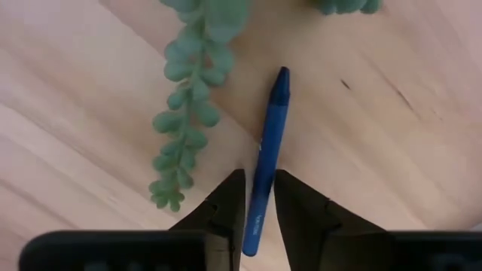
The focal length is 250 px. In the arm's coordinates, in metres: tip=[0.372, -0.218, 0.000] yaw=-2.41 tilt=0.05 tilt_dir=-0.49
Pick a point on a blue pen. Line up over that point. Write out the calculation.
Blue pen: at (269, 143)
Where the gripper would land: (262, 178)
Error right in the picture: about 0.002 m
Error up in the picture: about 0.019 m
Picture right, in the arm's axes = (cos(yaw), sin(yaw)) = (cos(-2.41), sin(-2.41)) = (-0.744, -0.668)
Picture up, in the arm's axes = (-sin(yaw), cos(yaw)) = (0.668, -0.744)
Move = error right * picture right + error up * picture up = 0.002 * (-0.744, -0.668) + 0.019 * (0.668, -0.744) = (0.011, -0.015) m
New position = tip + move = (0.372, -0.218) + (0.011, -0.015) = (0.383, -0.233) m
Length of the move = sqrt(0.011^2 + (-0.015)^2) = 0.019 m
Lined up to begin with (within 0.02 m)? 0.019 < 0.02, so yes
